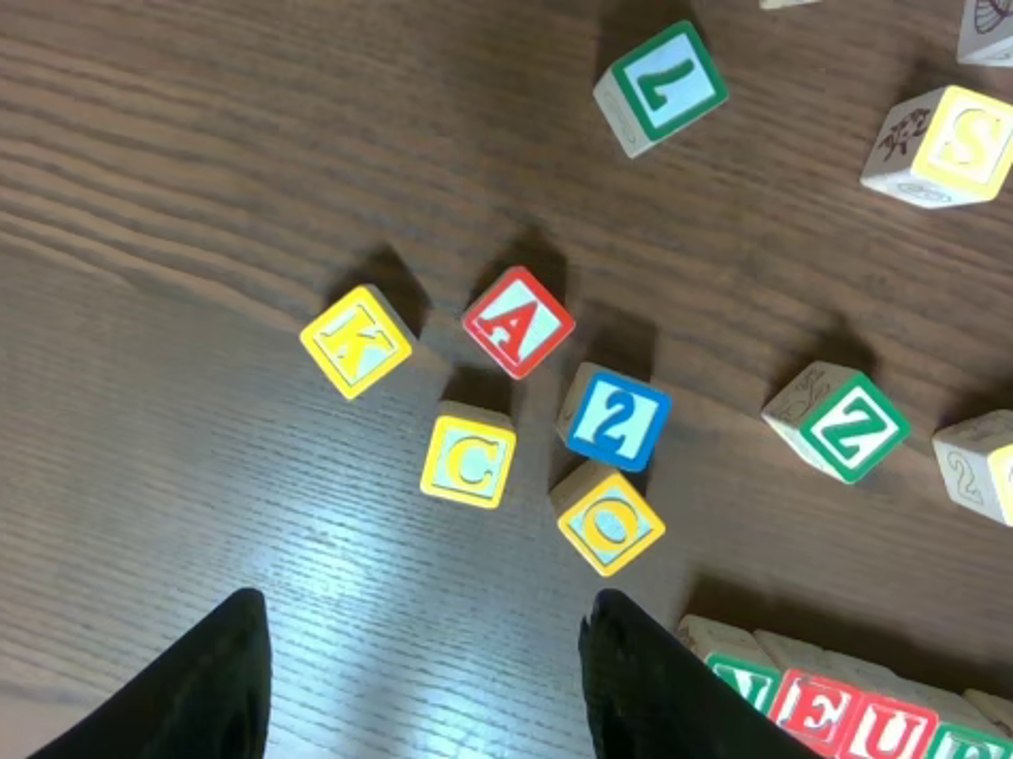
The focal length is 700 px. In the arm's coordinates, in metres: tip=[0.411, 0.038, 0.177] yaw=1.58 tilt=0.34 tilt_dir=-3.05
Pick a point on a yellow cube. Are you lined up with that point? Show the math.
Yellow cube: pixel (357, 340)
Spot straight below the gripper: (430, 426)
Error right in the image ≈ -0.027 m
Error up in the image ≈ 0.031 m
Image right, in the arm's axes = (cos(yaw), sin(yaw)) = (cos(1.58), sin(1.58)) = (-0.009, 1.000)
Image up, in the arm's axes = (-sin(yaw), cos(yaw)) = (-1.000, -0.009)
Move = error right × image right + error up × image up = -0.027 × (-0.009, 1.000) + 0.031 × (-1.000, -0.009) = (-0.031, -0.027) m
New position = tip + move = (0.411, 0.038) + (-0.031, -0.027) = (0.380, 0.011) m
Distance to move = √((-0.031)² + (-0.027)²) = 0.041 m
Lined up (within 0.02 m)? 0.041 ≥ 0.02, so no
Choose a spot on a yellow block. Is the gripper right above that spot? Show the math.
Yellow block: pixel (977, 128)
Spot straight below the gripper: (430, 426)
Error right in the image ≈ 0.178 m
Error up in the image ≈ 0.102 m
Image right, in the arm's axes = (cos(yaw), sin(yaw)) = (cos(1.58), sin(1.58)) = (-0.009, 1.000)
Image up, in the arm's axes = (-sin(yaw), cos(yaw)) = (-1.000, -0.009)
Move = error right × image right + error up × image up = 0.178 × (-0.009, 1.000) + 0.102 × (-1.000, -0.009) = (-0.104, 0.177) m
New position = tip + move = (0.411, 0.038) + (-0.104, 0.177) = (0.307, 0.215) m
Distance to move = √((-0.104)² + 0.177²) = 0.205 m
Lined up (within 0.02 m)? 0.205 ≥ 0.02, so no
